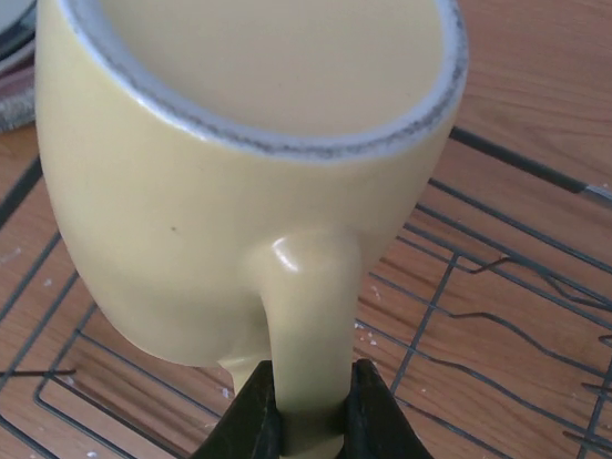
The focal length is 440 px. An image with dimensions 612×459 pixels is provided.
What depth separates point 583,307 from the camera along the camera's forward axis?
29.0 centimetres

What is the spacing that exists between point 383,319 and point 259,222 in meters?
0.24

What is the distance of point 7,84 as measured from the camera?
0.32 m

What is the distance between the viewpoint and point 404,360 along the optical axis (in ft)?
0.93

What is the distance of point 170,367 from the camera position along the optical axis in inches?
11.37

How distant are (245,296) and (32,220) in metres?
0.31

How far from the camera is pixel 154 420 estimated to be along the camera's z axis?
28.0cm

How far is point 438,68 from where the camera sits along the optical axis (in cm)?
7.7

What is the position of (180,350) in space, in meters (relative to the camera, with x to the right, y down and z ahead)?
(-0.033, 0.032, 0.114)

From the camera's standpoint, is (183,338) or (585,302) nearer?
(183,338)

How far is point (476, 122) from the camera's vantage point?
33.1 centimetres

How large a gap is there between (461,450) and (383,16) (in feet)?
0.89

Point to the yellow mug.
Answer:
(242, 165)

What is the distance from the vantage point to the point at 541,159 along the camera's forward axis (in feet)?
1.05

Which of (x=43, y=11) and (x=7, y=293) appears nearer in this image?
(x=43, y=11)

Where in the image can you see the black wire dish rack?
(475, 297)

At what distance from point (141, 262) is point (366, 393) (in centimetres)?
4.7

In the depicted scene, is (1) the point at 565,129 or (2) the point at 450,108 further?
(1) the point at 565,129

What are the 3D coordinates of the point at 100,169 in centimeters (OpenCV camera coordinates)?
(-3.3, -1.0, 6.9)
